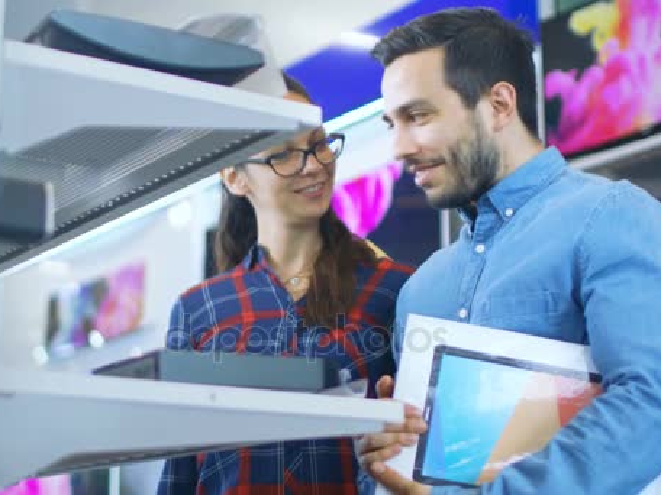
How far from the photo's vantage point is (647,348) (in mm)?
1297

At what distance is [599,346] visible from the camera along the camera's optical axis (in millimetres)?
1308

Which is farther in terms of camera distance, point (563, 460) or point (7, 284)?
point (7, 284)

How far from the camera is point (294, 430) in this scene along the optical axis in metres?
1.02

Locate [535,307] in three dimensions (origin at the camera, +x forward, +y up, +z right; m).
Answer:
(1.43, -0.08, 0.26)

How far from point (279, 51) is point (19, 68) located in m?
3.56

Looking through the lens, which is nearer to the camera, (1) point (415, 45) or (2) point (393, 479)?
(2) point (393, 479)

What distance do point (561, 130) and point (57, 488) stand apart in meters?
1.45

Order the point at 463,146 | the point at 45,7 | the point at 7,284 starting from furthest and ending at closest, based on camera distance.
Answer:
the point at 7,284, the point at 463,146, the point at 45,7

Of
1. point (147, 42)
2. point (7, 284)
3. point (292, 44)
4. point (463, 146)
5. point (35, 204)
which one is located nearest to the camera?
point (35, 204)

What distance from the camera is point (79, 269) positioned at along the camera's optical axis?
6.05 m

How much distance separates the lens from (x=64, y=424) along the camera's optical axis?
948 millimetres

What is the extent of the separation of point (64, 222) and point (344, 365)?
51 cm

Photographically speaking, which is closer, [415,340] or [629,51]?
[415,340]

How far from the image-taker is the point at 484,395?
1.27 metres

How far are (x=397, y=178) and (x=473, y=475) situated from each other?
1.96 meters

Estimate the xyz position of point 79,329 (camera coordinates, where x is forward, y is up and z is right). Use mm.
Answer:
(5793, -423, -1300)

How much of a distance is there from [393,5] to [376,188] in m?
1.15

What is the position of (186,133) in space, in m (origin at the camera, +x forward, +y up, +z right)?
(1.40, 0.14, -0.18)

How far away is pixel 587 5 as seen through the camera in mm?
2450

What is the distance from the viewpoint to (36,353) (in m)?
6.15

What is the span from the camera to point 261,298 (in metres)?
2.04

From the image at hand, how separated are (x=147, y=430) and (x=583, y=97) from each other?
165cm
